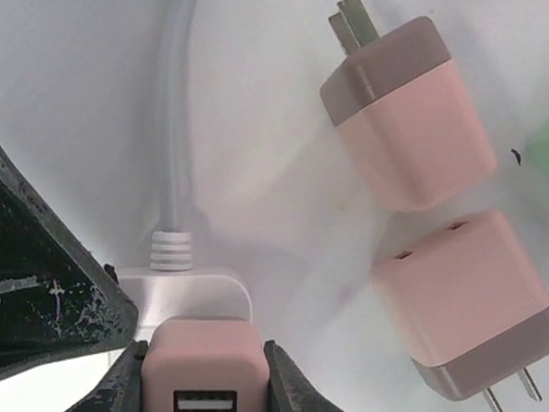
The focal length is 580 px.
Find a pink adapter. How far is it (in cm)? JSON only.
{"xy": [459, 286], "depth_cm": 15.9}
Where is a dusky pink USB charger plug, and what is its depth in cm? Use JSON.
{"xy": [206, 370], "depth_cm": 11.0}
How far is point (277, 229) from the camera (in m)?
0.183
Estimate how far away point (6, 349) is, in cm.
13.1
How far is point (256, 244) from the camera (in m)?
0.183
